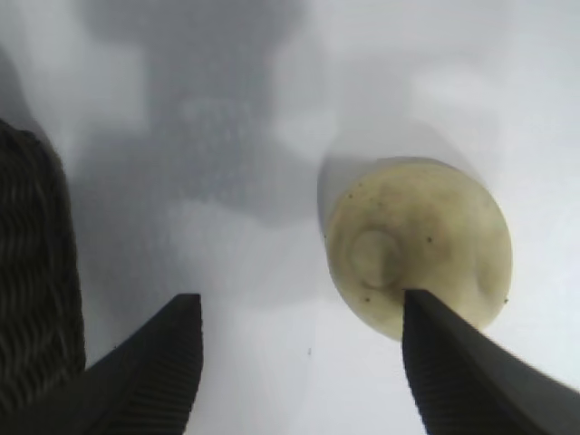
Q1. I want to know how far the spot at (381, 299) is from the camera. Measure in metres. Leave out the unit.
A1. 0.13

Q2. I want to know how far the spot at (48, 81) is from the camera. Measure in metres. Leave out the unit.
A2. 0.19

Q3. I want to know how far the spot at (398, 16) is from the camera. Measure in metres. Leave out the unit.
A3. 0.15

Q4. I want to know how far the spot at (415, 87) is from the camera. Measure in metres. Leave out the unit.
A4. 0.16

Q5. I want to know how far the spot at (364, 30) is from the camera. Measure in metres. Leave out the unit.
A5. 0.16

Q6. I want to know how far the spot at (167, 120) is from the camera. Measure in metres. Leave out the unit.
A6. 0.18

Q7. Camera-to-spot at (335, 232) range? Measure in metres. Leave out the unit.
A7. 0.15

